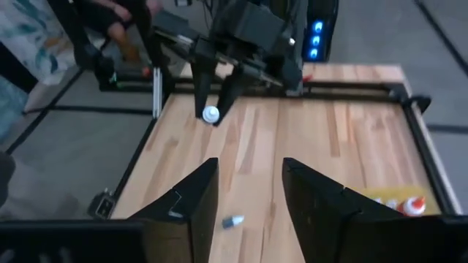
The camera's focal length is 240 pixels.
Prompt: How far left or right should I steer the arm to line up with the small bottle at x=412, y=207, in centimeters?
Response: 30.6 cm to the right

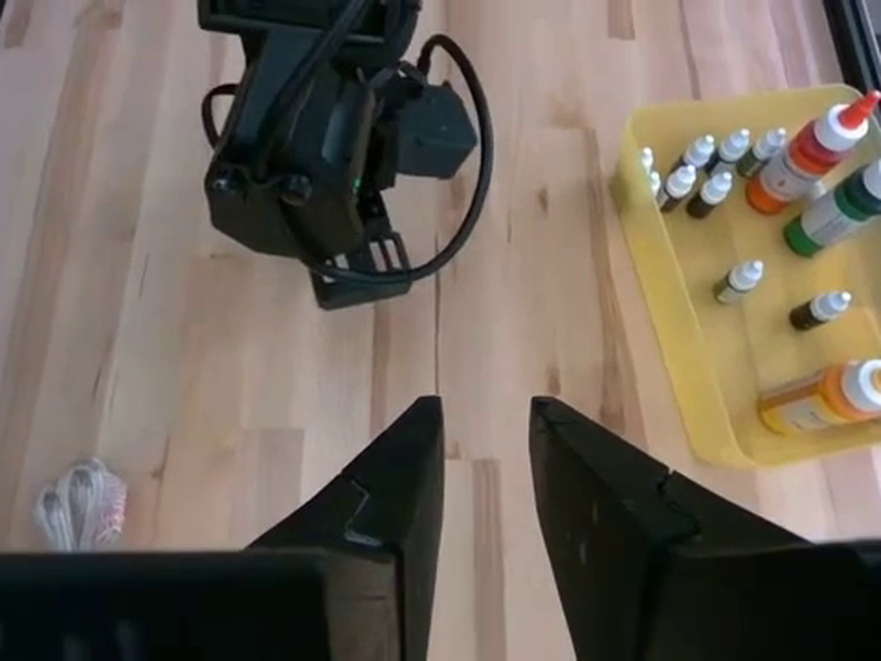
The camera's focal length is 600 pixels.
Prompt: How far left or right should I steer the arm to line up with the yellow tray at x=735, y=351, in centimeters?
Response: 20.4 cm to the right

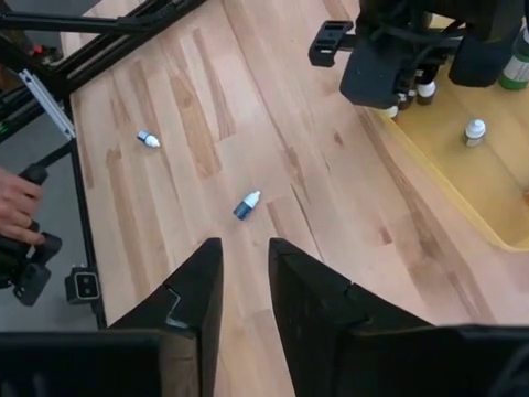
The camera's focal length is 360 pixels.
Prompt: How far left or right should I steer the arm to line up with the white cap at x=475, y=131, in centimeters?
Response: 27.4 cm to the right

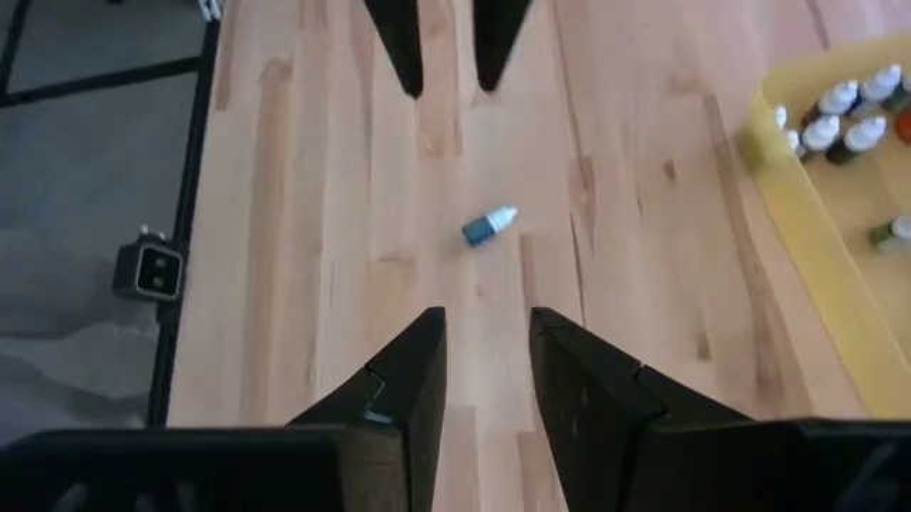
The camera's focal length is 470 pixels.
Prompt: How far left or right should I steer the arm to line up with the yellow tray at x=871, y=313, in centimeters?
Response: 23.5 cm to the right

